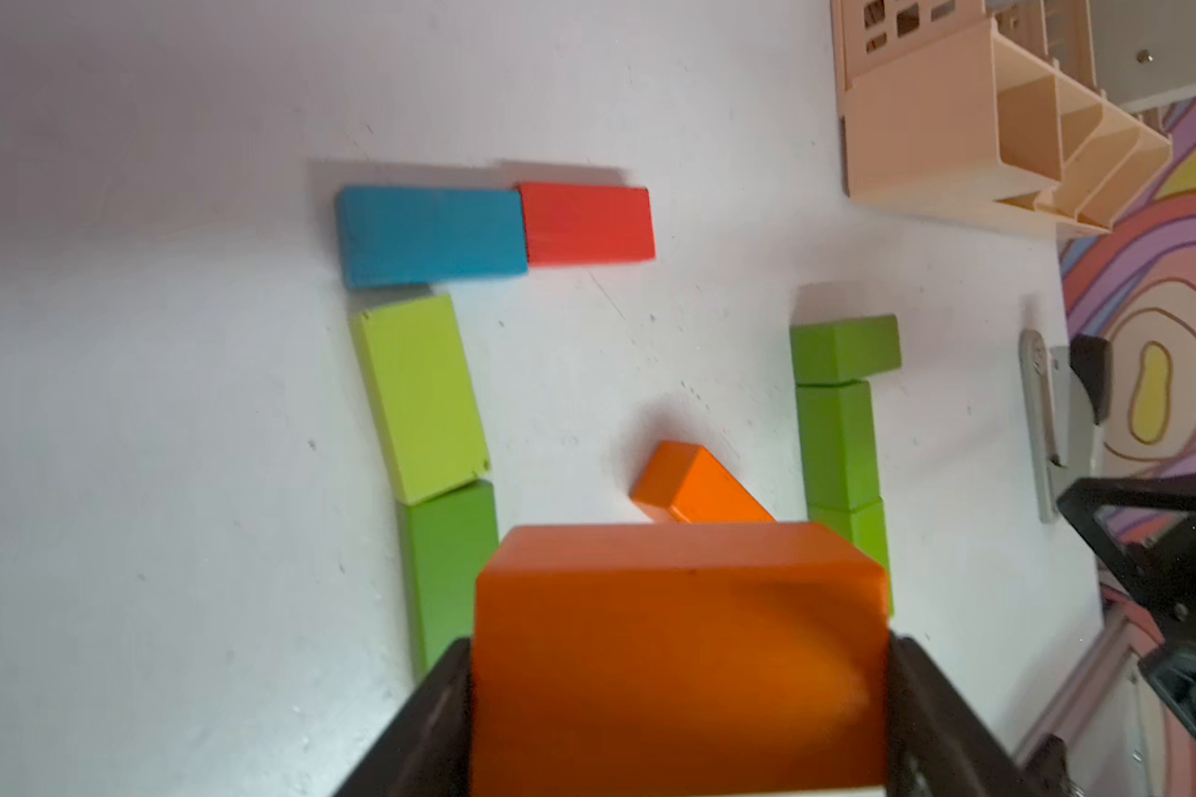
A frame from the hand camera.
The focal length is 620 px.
- the blue block at (x=414, y=237) end-to-end length (mm): 60
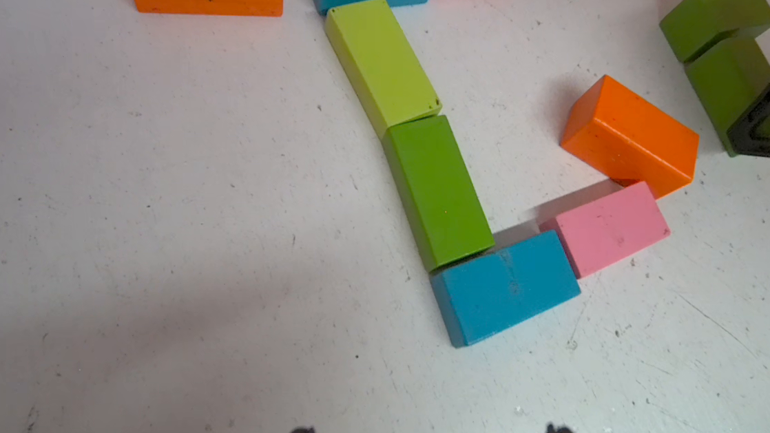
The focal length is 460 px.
- the dark green block at (x=450, y=227) end-to-end length (mm): 60
